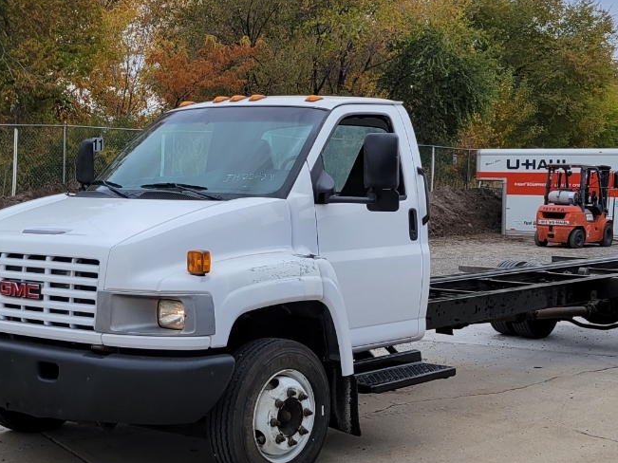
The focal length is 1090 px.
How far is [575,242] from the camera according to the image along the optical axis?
95.3ft

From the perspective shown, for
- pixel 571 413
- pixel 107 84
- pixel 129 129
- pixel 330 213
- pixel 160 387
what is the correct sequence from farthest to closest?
pixel 107 84 → pixel 129 129 → pixel 571 413 → pixel 330 213 → pixel 160 387

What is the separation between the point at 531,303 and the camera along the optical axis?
8950mm

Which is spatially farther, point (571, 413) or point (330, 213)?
point (571, 413)

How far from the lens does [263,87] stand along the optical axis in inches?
1438

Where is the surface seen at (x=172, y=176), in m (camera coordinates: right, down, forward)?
(-0.80, -0.32, 6.47)

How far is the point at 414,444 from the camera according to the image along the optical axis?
6.98m

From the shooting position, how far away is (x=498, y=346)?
439 inches

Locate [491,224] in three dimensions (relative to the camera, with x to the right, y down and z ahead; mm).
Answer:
(6013, -235, 35886)

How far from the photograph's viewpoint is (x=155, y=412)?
5371 mm

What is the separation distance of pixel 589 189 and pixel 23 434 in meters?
24.9

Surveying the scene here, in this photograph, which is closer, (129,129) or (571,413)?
(571,413)

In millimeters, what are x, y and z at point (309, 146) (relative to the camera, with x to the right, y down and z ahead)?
(2, -490, 6322)

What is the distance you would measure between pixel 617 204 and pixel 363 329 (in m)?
28.6

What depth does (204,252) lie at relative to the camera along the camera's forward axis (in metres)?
5.47

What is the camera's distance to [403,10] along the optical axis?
43945 millimetres

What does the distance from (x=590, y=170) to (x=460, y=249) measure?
16.2 feet

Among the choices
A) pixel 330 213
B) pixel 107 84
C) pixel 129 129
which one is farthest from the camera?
pixel 107 84

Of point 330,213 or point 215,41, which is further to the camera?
point 215,41

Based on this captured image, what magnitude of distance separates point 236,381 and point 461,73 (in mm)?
36144

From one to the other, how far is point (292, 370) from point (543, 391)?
3501mm

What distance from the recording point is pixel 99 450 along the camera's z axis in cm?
683

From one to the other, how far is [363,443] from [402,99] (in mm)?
34434
